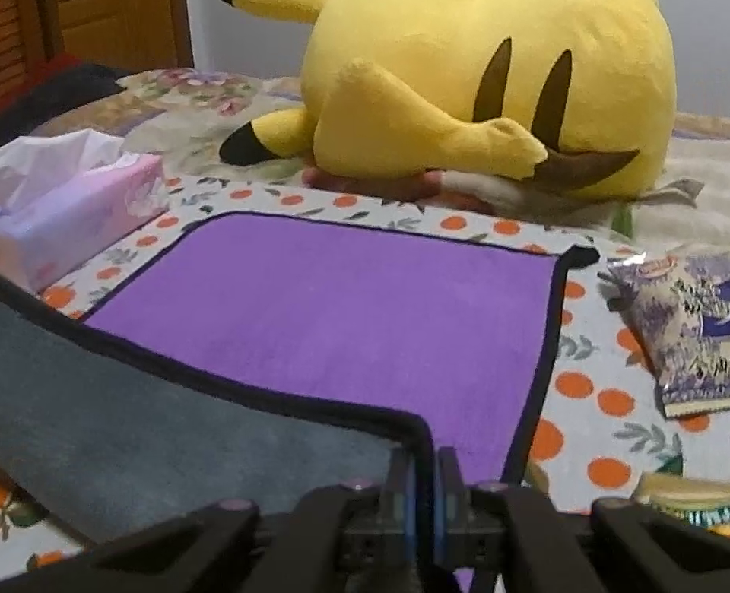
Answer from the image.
what's the real distance the spot at pixel column 681, row 222 to the spot at pixel column 683, row 174
=> It's about 0.116 m.
Tell me if the spot at pixel column 681, row 222 is nearer to the camera than 0.88 m.
=> yes
What depth would a depth sensor at the camera report for the spot at pixel column 138, row 409?
=> I'd estimate 0.180 m.
Using depth, how far is the spot at pixel column 711, row 113 from the spot at pixel column 138, row 409?
=> Around 1.535 m.
How much distance separates the camera from the spot at pixel column 711, row 113?
=> Around 1.232 m.
Looking at this photo, what's the depth of the spot at pixel column 474, row 144?
=> About 0.444 m from the camera.
What's the camera depth reading for the spot at pixel column 258, row 580?
=> Around 0.065 m.
